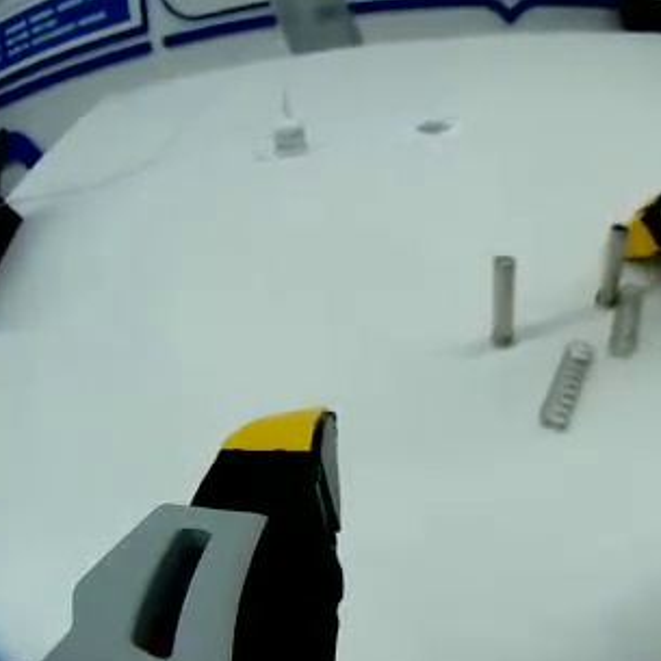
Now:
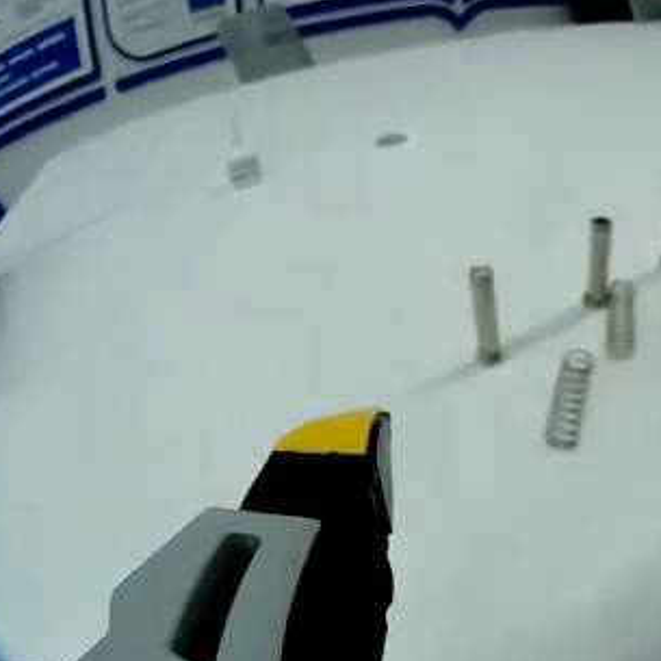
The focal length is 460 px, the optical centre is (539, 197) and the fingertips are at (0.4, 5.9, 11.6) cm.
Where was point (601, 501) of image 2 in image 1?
[584, 482]
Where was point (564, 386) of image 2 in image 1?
[564, 373]
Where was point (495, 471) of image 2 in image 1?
[493, 442]
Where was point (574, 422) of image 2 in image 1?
[568, 407]
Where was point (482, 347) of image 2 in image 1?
[497, 330]
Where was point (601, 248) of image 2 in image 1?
[617, 252]
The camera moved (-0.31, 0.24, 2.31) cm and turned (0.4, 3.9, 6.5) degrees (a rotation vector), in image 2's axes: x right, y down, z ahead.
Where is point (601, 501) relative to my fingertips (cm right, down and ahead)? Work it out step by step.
Same point in image 1: (584, 482)
Lens distortion: too large to triangulate
Depth ≈ 16.2 cm
Right of the camera ≈ 2.6 cm
Down from the camera ≈ 12.8 cm
Offset = (right, down, depth) − fingertips = (2.6, 12.8, 16.2) − (0.4, 5.9, 11.6) = (2.2, 6.9, 4.6) cm
Would the fingertips close on that exact spot? no
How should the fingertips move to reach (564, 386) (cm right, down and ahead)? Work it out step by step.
Same point in image 1: (564, 373)
Lens distortion: too large to triangulate
Depth ≈ 21.4 cm
Right of the camera ≈ 1.2 cm
Down from the camera ≈ 9.4 cm
Offset = (right, down, depth) − fingertips = (1.2, 9.4, 21.4) − (0.4, 5.9, 11.6) = (0.8, 3.5, 9.8) cm
Would the fingertips close on that exact spot? no
